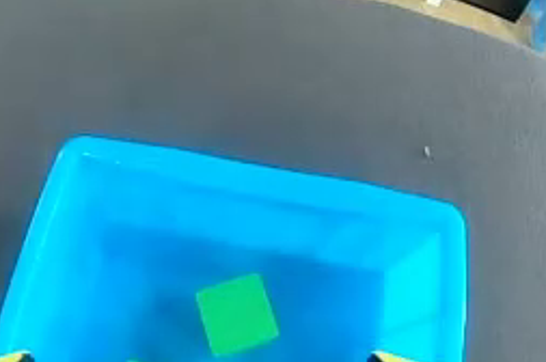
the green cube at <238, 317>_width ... 3 centimeters
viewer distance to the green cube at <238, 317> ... 19 centimeters
